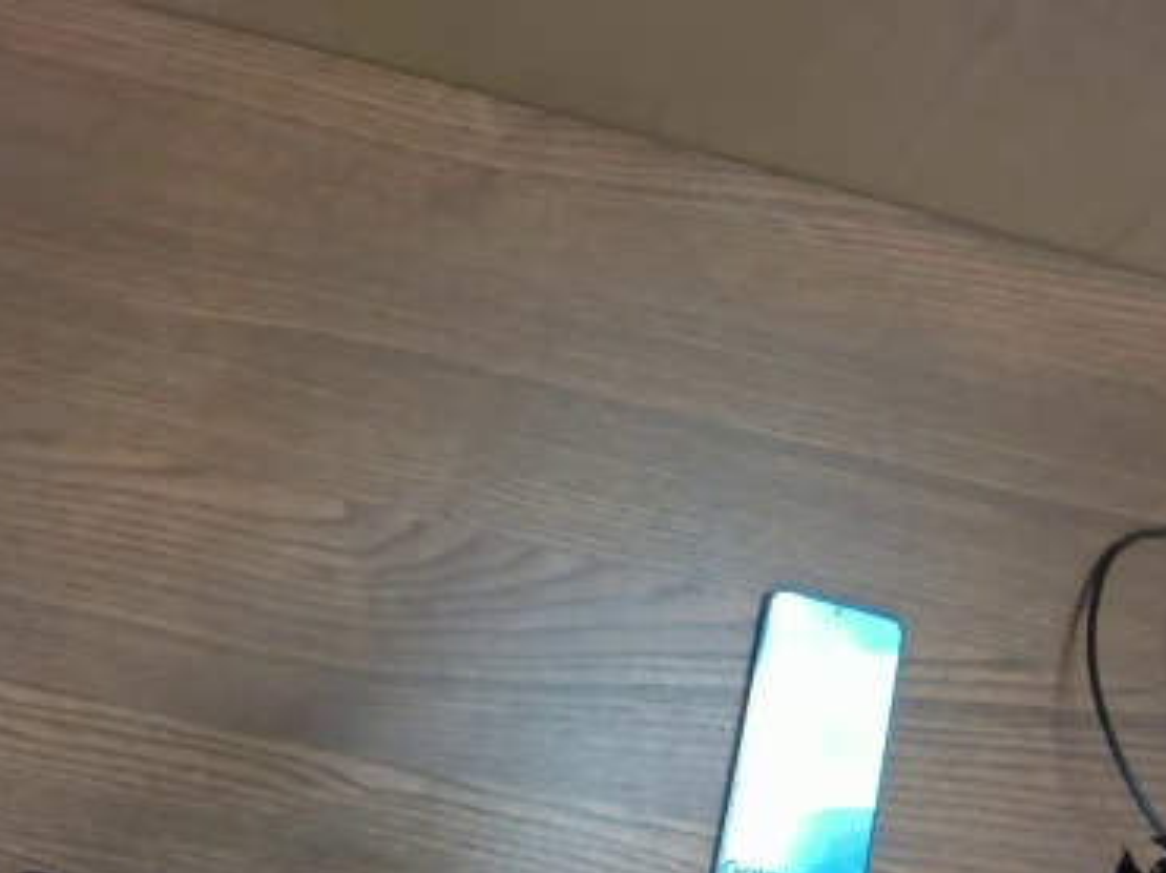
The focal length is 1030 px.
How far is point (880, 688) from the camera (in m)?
0.527
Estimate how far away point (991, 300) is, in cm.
60.1
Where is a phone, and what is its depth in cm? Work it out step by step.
Pixel: (798, 836)
Edge pixels: (737, 743), (880, 770)
Apparent size = sqrt((880 - 737)^2 + (770 - 743)^2) = 146 px
Actual size: about 7.5 cm
Distance from the camera = focal length * actual size / apparent size = 1030 * 7.5 / 146 = 52.9 cm
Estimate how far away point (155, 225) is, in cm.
53.7
